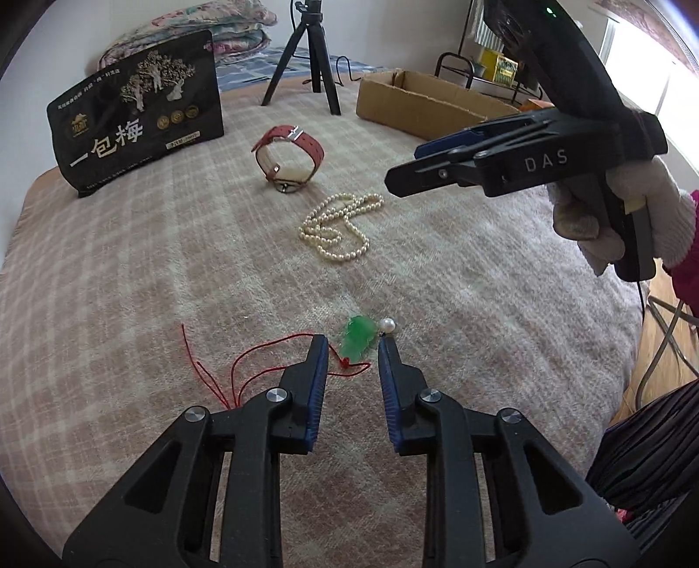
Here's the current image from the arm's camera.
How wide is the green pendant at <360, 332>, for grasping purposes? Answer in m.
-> 0.016 meters.
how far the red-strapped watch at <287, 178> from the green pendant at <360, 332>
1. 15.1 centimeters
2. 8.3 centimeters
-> 1.
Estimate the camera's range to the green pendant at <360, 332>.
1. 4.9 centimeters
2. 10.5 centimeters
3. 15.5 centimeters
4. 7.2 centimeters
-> 3.
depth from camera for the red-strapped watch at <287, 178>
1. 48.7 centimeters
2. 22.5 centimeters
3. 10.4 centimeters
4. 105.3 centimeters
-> 2.
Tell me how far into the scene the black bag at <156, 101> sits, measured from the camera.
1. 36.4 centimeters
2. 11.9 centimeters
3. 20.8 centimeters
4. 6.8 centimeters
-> 3.
